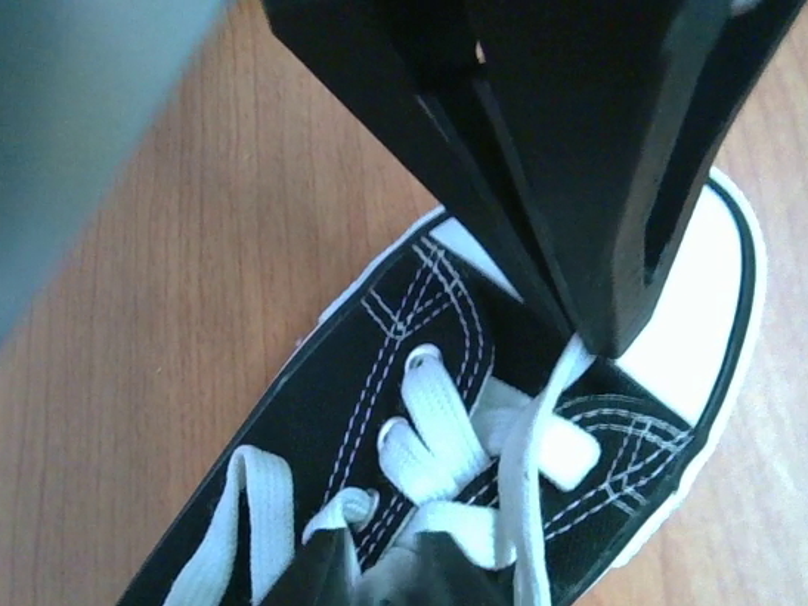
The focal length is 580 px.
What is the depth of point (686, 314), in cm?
11.4
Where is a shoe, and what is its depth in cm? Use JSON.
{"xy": [433, 410], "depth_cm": 11.2}
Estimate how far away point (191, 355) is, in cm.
17.7
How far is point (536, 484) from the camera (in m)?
0.097
